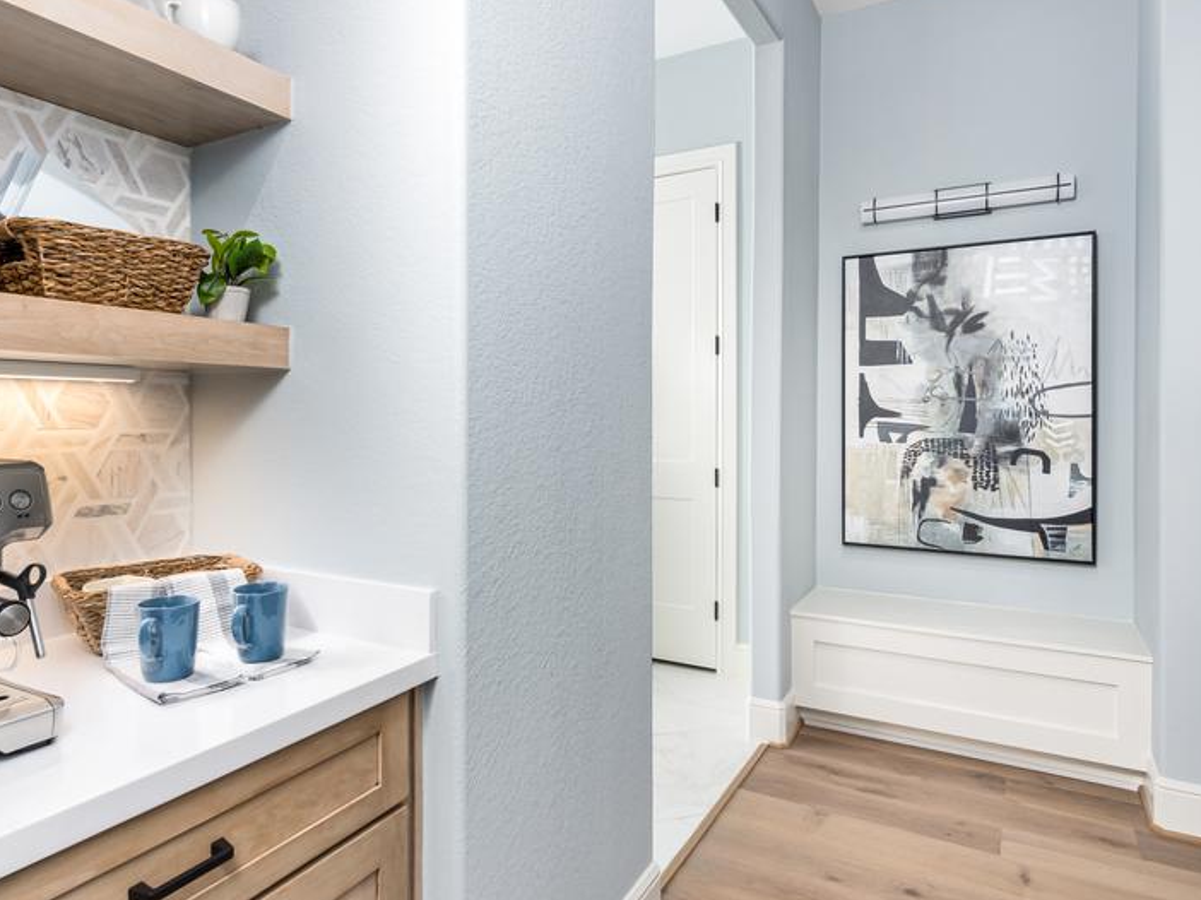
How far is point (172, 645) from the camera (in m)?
1.110
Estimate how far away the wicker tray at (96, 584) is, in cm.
124.4
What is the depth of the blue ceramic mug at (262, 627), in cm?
119.5
